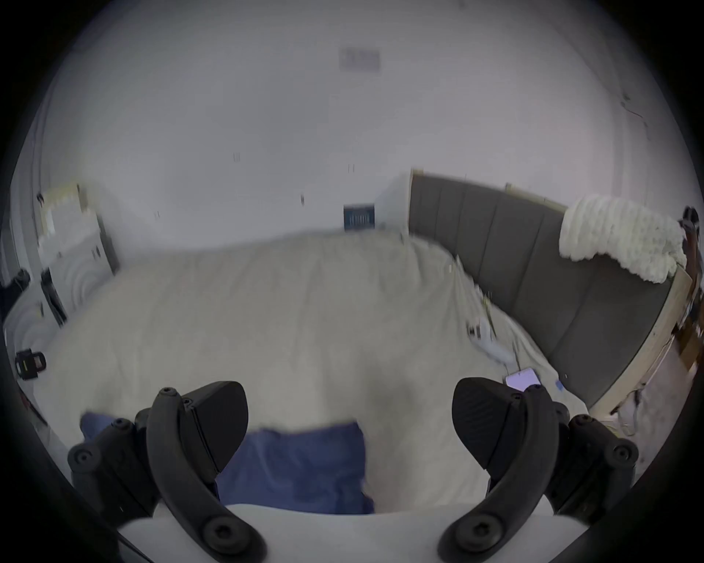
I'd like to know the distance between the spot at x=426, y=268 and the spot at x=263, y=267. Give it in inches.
They're about 23.4 in apart.
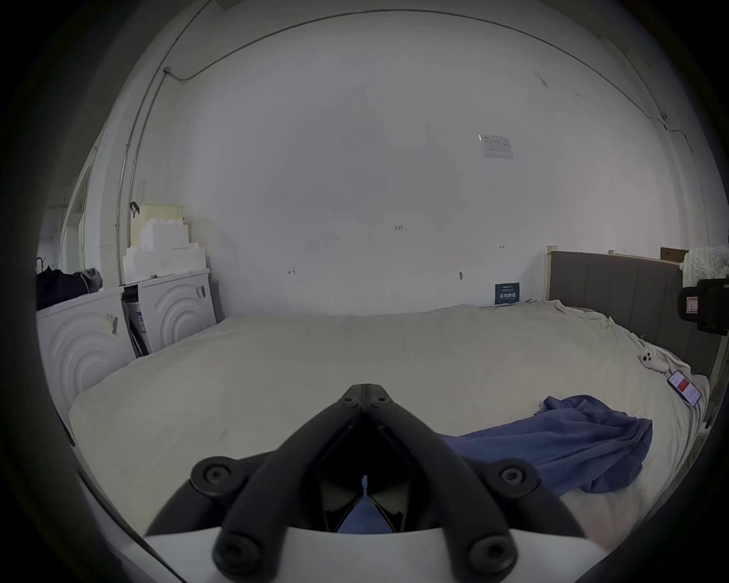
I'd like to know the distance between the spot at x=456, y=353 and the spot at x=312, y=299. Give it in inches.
They're about 34.8 in apart.
